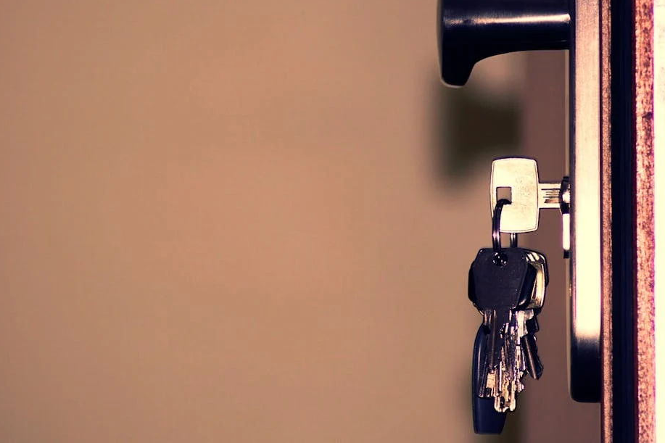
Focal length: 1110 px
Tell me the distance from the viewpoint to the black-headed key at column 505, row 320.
39.8 cm from the camera.

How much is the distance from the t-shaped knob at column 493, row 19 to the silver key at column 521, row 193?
Close to 6.5 cm.

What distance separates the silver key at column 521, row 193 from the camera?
Around 41.0 cm.

